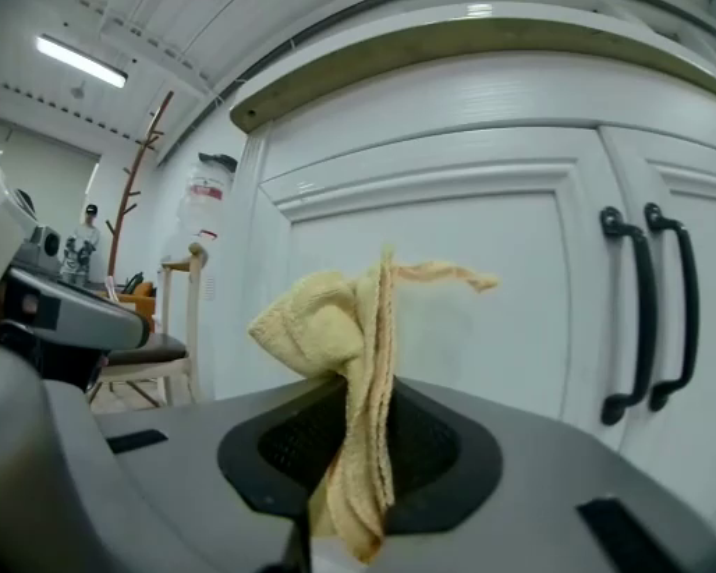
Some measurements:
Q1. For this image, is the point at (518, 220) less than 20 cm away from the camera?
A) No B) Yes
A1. B

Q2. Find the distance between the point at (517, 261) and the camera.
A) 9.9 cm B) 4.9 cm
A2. A

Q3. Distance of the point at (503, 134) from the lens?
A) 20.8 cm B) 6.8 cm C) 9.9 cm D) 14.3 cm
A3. C

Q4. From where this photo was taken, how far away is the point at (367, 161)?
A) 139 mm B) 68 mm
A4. A

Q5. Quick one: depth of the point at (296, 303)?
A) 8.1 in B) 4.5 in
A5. B

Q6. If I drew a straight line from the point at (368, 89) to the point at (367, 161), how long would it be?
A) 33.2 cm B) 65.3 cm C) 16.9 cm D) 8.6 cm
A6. D

